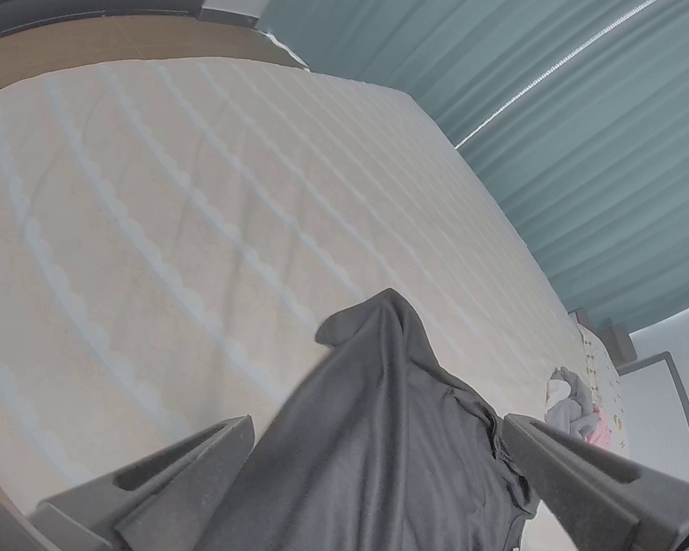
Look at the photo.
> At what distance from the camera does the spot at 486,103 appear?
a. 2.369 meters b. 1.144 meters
b
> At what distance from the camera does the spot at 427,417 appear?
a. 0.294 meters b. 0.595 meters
a
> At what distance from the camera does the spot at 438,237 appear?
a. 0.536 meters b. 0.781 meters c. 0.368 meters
a
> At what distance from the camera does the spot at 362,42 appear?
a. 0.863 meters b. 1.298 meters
b
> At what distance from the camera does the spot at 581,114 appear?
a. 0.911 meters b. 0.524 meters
a
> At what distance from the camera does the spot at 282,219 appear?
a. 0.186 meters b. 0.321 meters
b
